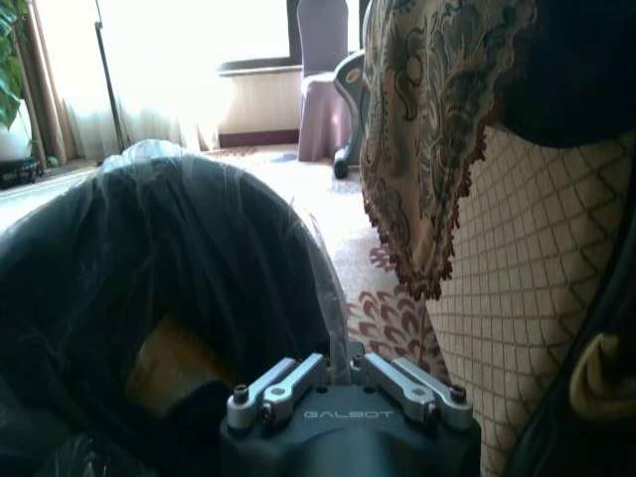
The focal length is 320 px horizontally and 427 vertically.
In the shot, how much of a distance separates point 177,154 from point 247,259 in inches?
3.07

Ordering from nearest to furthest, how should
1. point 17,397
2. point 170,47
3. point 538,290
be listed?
point 17,397 → point 538,290 → point 170,47

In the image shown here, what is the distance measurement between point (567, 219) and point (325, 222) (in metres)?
1.125

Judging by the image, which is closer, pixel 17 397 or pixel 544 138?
pixel 17 397

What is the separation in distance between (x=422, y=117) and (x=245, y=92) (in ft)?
8.895

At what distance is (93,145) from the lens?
2885 millimetres

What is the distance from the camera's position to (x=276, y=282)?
0.734 ft

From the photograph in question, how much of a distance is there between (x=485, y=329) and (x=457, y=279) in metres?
0.120

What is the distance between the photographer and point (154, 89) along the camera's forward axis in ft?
8.845

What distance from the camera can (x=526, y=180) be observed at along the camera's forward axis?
0.419 m

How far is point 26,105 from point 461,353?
10.869ft

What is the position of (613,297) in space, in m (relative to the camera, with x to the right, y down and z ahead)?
(0.303, 0.040, 0.332)

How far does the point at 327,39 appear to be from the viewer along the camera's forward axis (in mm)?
2468

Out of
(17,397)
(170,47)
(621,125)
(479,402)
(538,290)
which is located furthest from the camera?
(170,47)

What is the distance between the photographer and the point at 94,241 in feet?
0.672

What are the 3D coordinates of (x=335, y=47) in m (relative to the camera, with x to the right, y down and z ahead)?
(0.111, -1.142, 2.482)

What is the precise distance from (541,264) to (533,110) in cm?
17.4

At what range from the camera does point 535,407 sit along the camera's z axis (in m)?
0.403

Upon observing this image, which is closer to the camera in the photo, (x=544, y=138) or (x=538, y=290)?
(x=544, y=138)

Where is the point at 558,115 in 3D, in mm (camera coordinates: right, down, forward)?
(212, -87, 286)

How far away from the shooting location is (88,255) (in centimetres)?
20.3

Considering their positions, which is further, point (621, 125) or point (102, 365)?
point (621, 125)

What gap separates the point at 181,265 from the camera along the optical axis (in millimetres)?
222
